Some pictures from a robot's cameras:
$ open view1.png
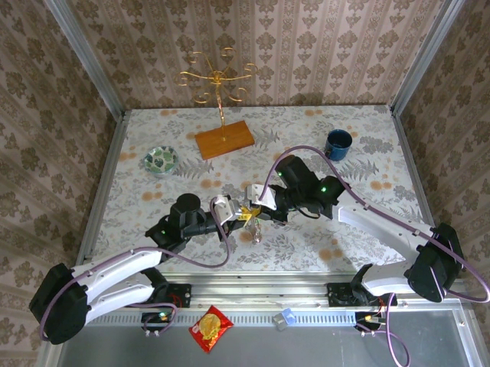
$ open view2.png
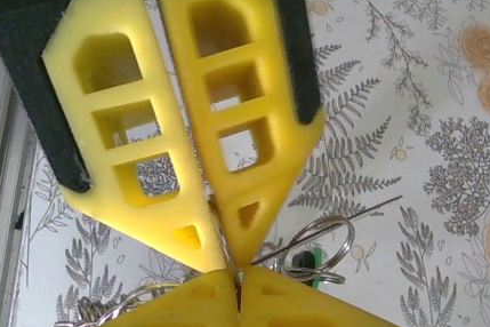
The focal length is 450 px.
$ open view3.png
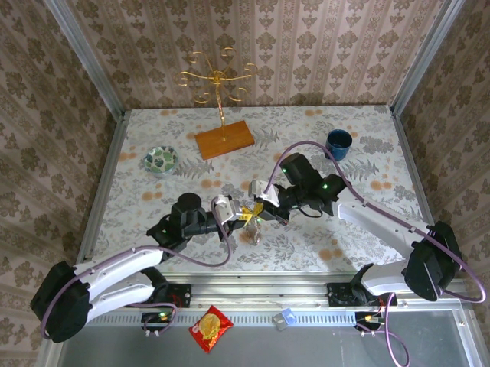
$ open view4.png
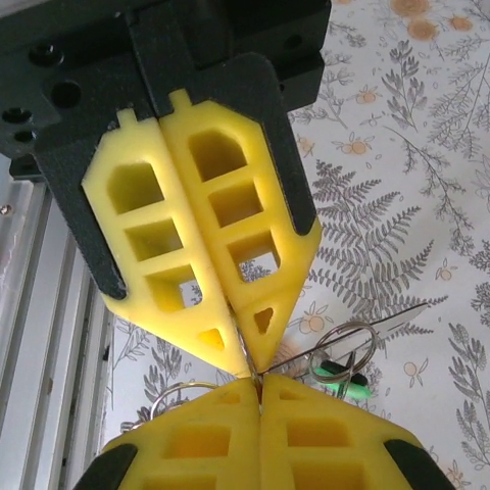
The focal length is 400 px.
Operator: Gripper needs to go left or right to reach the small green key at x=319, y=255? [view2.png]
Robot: Right.
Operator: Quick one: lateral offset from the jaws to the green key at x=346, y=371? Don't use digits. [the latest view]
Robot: Six centimetres right.
